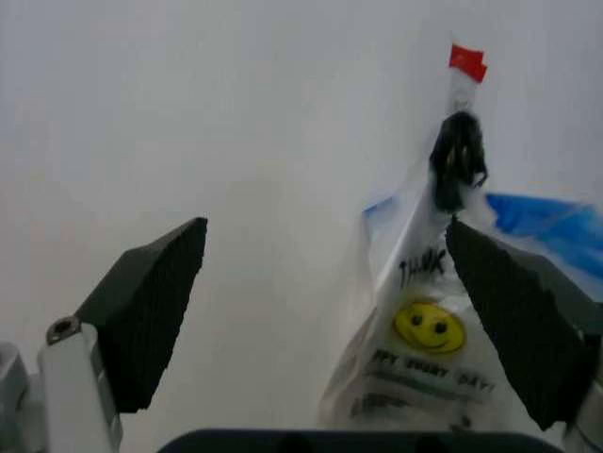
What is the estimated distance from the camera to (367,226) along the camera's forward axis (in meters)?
0.473

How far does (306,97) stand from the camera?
1.511 ft

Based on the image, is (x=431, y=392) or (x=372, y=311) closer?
(x=372, y=311)

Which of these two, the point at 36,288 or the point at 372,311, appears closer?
the point at 372,311

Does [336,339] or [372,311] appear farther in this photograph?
[336,339]

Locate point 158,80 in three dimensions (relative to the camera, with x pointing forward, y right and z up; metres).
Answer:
(0.448, -0.210, 0.162)

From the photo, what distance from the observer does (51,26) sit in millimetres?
431

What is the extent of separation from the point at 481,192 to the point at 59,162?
645mm

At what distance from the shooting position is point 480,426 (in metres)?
0.483

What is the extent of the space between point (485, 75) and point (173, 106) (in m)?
0.473

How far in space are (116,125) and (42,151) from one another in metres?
0.116

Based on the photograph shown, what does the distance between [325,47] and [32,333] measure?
0.582m

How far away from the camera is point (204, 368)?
1.698ft

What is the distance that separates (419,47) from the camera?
458 millimetres

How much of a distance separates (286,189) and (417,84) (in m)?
0.232

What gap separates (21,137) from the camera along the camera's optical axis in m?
0.452

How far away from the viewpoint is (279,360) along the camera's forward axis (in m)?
0.521

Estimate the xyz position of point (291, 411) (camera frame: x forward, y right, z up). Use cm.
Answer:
(53.5, -1.7, -23.8)

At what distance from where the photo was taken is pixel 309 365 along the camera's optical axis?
1.720 feet

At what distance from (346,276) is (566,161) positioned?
0.380 m

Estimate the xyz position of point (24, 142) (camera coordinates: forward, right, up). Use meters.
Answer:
(0.454, -0.414, 0.095)
